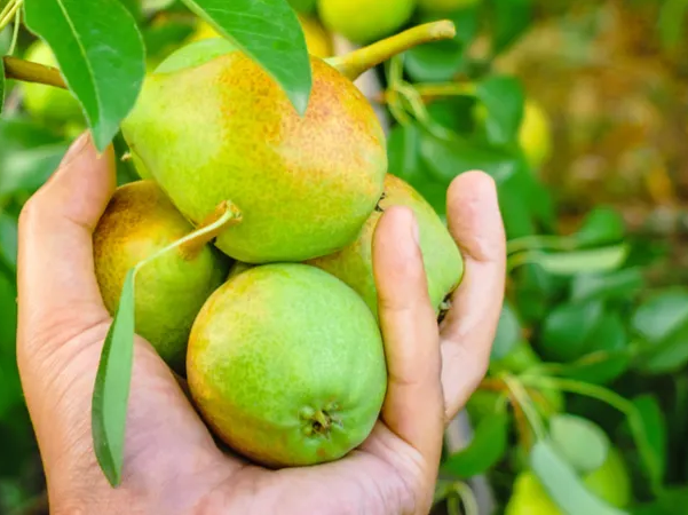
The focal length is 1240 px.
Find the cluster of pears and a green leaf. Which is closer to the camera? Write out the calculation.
Cluster of pears: at (266, 244), depth ≈ 32.7 cm
Green leaf: at (113, 385), depth ≈ 26.9 cm
Depths: 26.9 < 32.7
Closer: green leaf
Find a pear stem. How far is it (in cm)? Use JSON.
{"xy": [392, 47], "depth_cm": 34.5}
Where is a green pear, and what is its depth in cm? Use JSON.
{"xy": [259, 150], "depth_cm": 31.1}
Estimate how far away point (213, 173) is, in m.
0.314
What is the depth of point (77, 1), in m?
0.263
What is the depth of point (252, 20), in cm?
27.2
